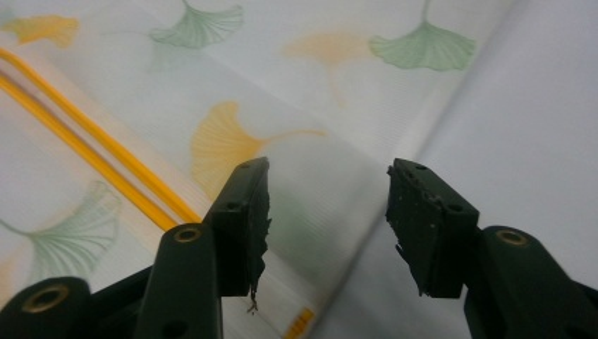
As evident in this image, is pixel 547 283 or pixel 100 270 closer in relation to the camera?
pixel 547 283

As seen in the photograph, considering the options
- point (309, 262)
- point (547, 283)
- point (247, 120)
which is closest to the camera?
point (547, 283)

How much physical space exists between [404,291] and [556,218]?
0.277 ft

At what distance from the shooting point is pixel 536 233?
132 millimetres

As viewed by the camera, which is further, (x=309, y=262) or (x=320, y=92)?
(x=320, y=92)

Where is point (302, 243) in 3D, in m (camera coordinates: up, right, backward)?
(-0.030, 0.002, -0.125)

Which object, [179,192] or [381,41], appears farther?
[381,41]

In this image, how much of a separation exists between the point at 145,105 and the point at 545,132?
21.0 centimetres

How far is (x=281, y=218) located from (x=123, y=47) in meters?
0.144

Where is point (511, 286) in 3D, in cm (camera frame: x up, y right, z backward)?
(-2.1, 3.8, -5.4)

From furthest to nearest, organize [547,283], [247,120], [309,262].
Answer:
[247,120] → [309,262] → [547,283]

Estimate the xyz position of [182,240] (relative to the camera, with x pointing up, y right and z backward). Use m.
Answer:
(-0.016, -0.025, -0.067)

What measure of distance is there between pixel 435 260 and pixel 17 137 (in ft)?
0.661

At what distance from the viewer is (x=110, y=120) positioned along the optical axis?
0.160 m

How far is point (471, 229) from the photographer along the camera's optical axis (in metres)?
0.071

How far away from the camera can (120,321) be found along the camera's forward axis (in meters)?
0.060

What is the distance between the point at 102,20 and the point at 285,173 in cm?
16.1

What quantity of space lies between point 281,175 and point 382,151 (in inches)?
2.05

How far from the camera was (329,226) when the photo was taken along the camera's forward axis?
135 mm

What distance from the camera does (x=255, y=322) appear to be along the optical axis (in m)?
0.117

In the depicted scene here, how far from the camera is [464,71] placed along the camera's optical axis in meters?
0.177

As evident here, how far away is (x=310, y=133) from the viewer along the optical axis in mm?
158

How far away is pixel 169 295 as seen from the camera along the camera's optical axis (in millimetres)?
51
